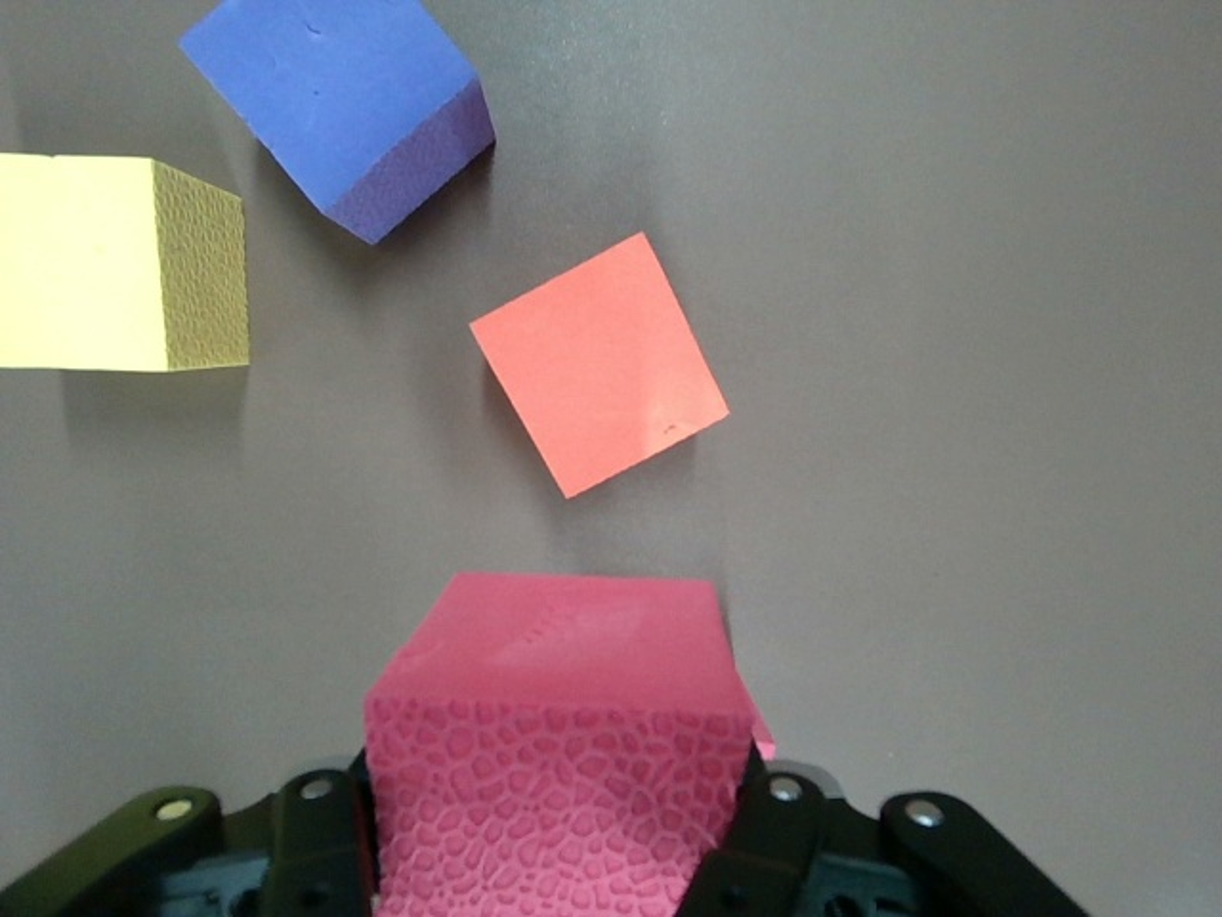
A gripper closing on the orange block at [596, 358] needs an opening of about 58 mm.
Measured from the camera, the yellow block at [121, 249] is 212 mm away.
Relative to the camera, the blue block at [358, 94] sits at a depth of 210 mm.
